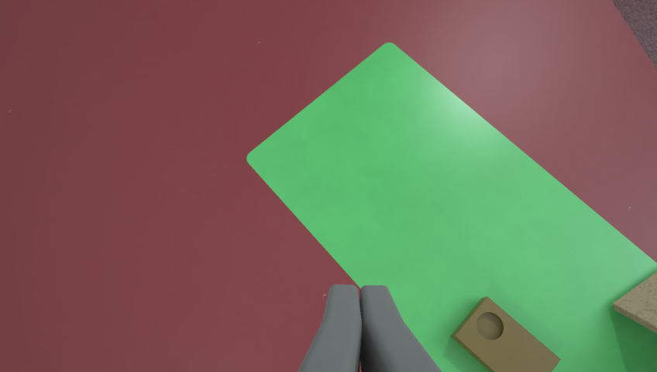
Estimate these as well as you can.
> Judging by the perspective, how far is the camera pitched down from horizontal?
roughly 70 deg
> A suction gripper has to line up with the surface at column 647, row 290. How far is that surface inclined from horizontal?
roughly 52 deg
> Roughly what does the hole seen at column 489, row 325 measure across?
roughly 2.3 cm
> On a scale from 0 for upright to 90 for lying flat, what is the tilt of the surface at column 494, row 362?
roughly 90 deg
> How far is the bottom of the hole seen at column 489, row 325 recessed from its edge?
roughly 0.6 cm
